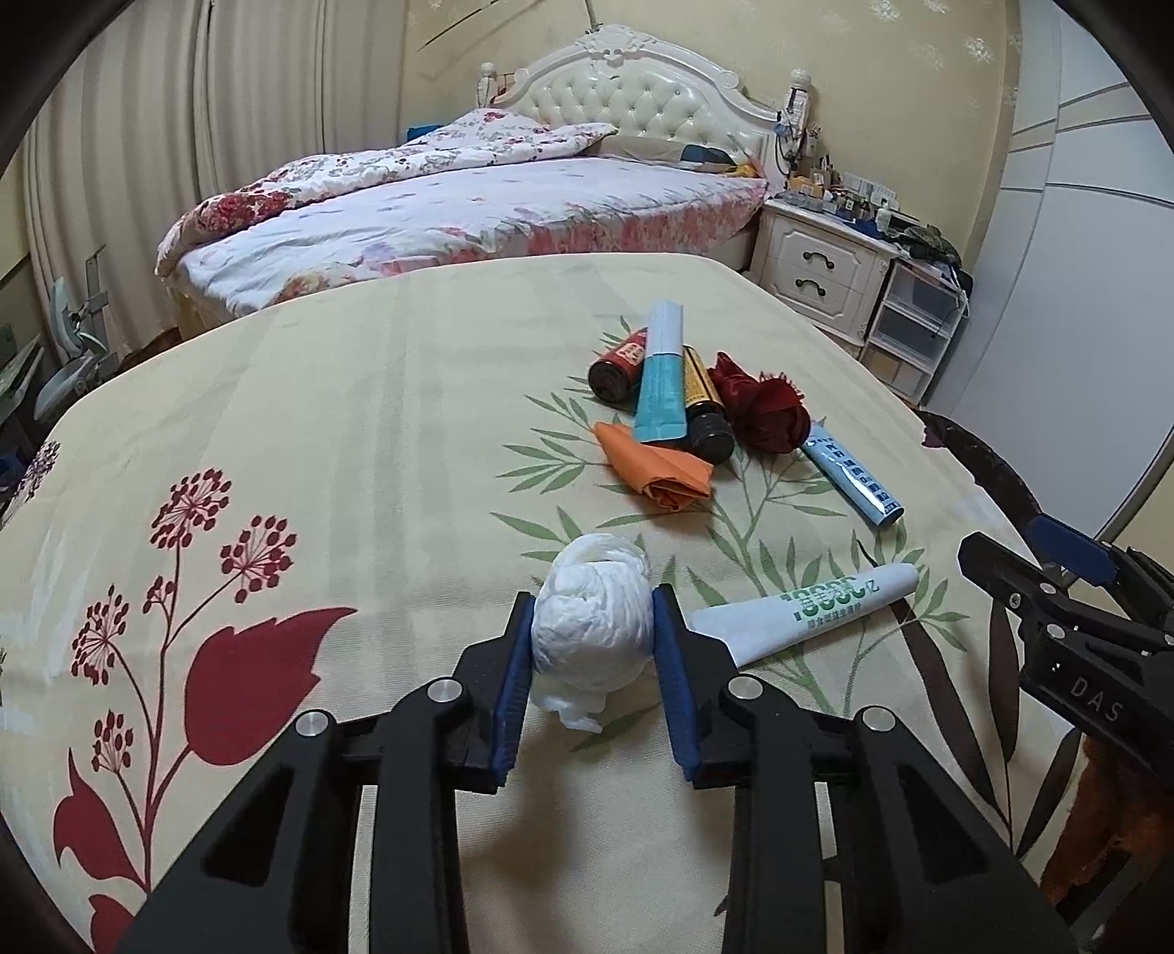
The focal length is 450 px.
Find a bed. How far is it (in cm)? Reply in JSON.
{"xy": [470, 213], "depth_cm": 56.5}
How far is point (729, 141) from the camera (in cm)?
144.3
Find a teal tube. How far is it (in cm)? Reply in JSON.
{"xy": [661, 382], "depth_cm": 20.1}
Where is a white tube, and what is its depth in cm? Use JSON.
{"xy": [808, 610], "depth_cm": 13.6}
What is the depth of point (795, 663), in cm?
13.4
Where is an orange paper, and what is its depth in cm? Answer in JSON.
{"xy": [657, 470], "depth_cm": 16.3}
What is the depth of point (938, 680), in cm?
12.5
